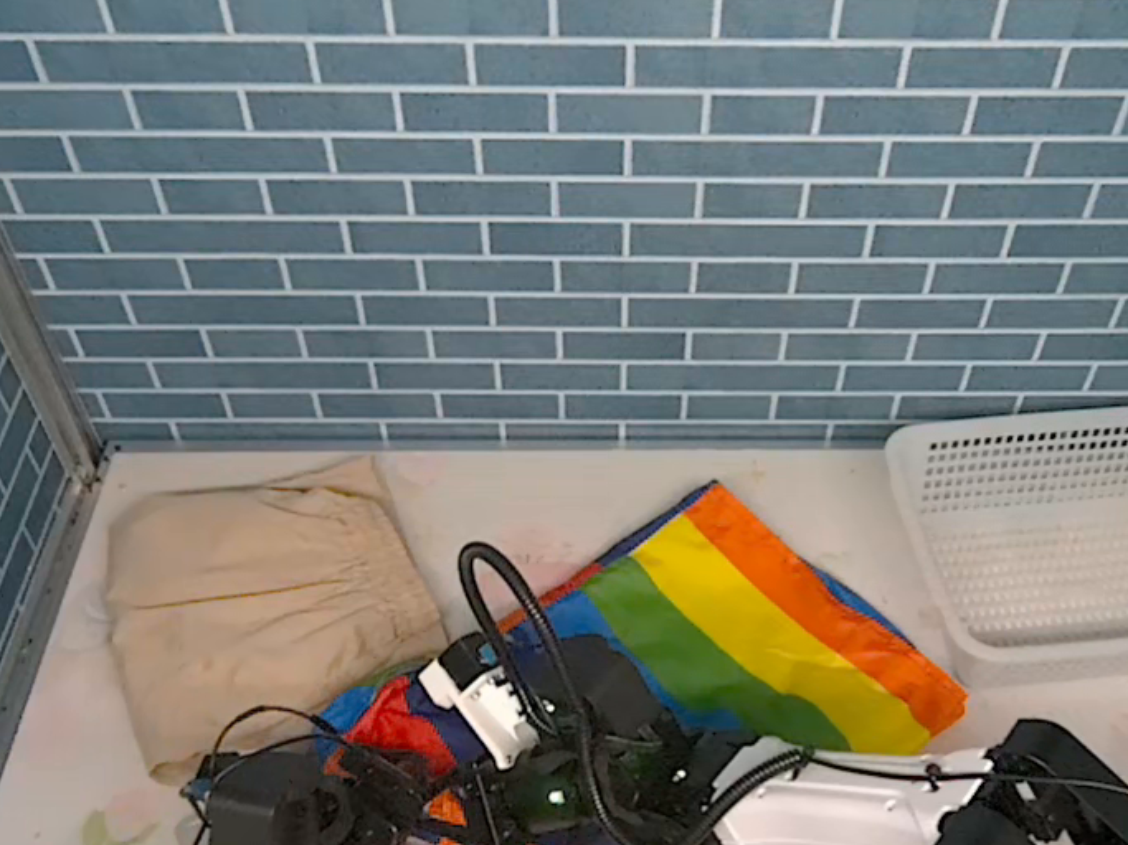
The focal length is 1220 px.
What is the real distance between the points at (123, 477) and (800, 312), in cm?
69.3
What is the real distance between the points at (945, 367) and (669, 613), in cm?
38.5
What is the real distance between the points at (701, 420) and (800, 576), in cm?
22.5
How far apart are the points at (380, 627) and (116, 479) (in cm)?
37.2
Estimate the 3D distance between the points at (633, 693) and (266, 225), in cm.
59.7
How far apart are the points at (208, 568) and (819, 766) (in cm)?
65.6
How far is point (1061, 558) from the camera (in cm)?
115.5
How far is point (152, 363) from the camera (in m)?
1.202
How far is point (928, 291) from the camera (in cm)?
113.8
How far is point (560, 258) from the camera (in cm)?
110.4
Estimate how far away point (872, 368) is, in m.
1.203
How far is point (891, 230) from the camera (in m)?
1.080
